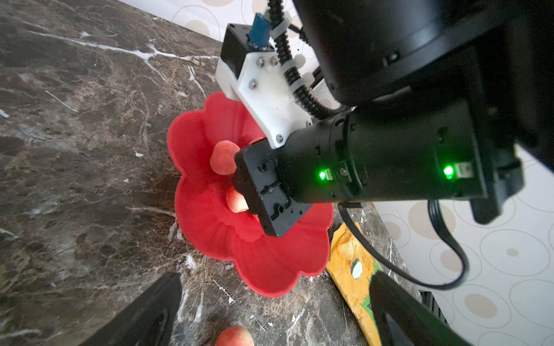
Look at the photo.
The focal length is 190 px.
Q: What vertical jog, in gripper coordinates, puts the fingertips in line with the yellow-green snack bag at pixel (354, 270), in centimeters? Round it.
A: 21 down
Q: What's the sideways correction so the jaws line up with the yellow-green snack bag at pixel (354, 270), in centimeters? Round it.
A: 14 right
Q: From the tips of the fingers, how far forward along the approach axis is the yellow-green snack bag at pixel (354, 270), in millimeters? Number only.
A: 166
